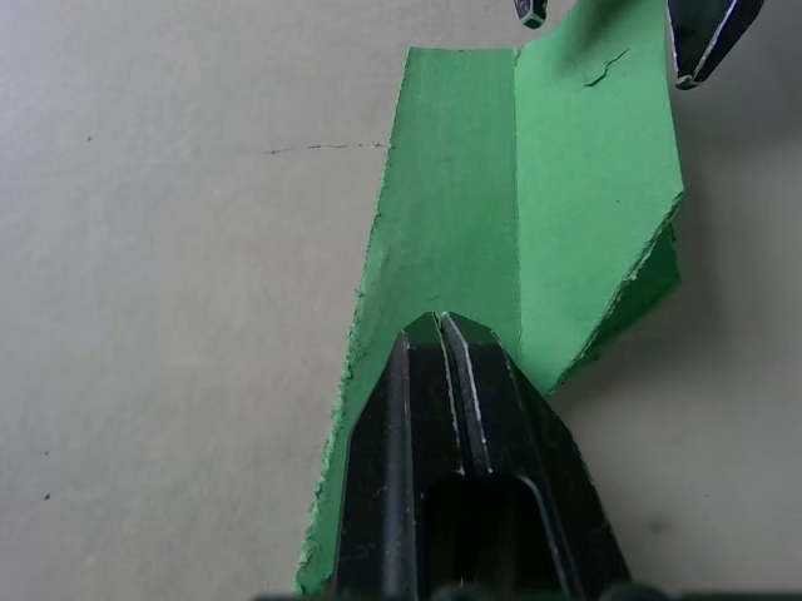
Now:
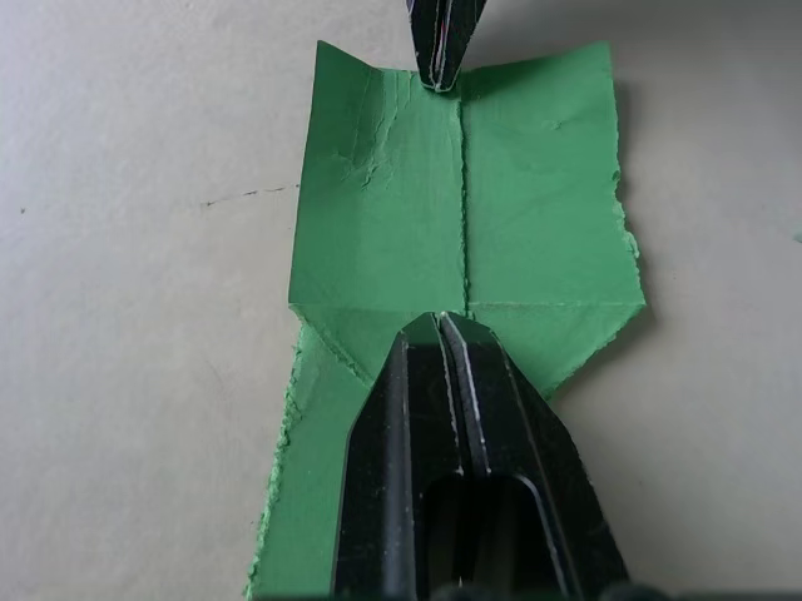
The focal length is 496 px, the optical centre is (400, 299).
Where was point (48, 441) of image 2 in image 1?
[104, 353]
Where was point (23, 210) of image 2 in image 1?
[89, 138]
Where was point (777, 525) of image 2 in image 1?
out of view
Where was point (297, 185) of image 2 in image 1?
[361, 145]
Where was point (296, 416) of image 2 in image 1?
[352, 353]
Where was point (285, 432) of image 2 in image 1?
[341, 367]
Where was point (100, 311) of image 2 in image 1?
[162, 238]
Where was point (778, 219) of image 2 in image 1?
out of view
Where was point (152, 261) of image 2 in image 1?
[215, 198]
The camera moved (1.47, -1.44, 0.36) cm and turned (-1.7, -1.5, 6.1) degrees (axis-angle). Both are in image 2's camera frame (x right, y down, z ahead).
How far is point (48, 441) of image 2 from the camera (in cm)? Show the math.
Match in image 1: (104, 353)
Lens distortion: small
With the camera's turn undone = (104, 353) rotated by (1.7, 1.5, -6.1) degrees = (129, 367)
Parallax in x = 129 - 48 = 81 px
Pixels from centre = 129 - 400 = -271 px
Depth = (focal length · move right - pixels from centre · move ahead) / parallax = (496 · 1.47 - (-271) · 0.36) / 81 = (729.12 - (-97.56)) / 81 = 826.68 / 81 = 10.2 cm
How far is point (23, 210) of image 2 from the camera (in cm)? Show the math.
Match in image 1: (89, 138)
Lens distortion: small
With the camera's turn undone = (89, 138) rotated by (1.7, 1.5, -6.1) degrees = (88, 158)
Parallax in x = 88 - 23 = 65 px
Pixels from centre = 88 - 400 = -312 px
Depth = (focal length · move right - pixels from centre · move ahead) / parallax = (496 · 1.47 - (-312) · 0.36) / 65 = (729.12 - (-112.32)) / 65 = 841.44 / 65 = 12.9 cm
